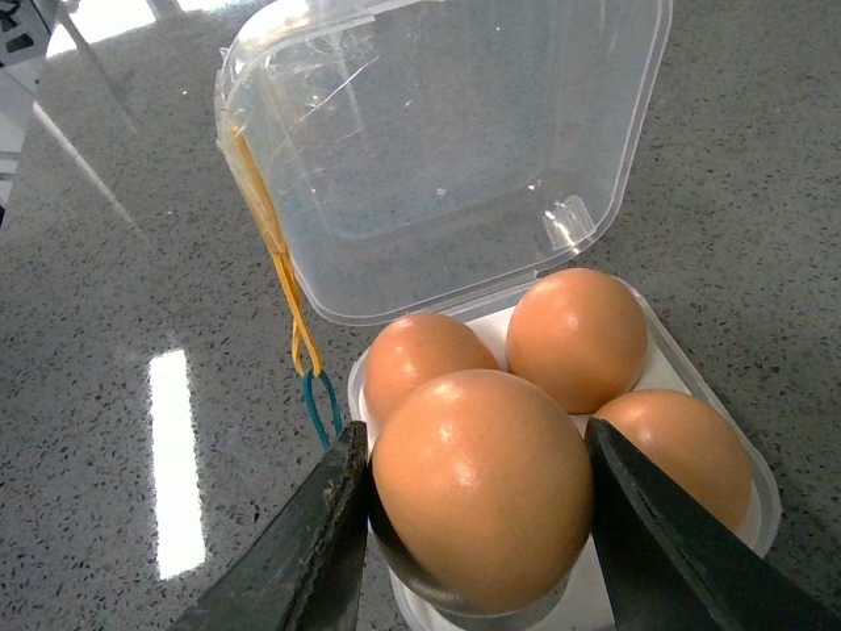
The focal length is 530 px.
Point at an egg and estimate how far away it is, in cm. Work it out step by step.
Location: (480, 463)
Edges: (377, 492), (591, 492)
Apparent span = 591 - 377 = 214 px
True span ≈ 3.4 cm
Distance = focal length * true span / apparent span = 530 * 3.4 / 214 = 8.4 cm
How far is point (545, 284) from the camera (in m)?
0.15
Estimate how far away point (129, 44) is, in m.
0.47
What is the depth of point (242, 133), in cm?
11.1
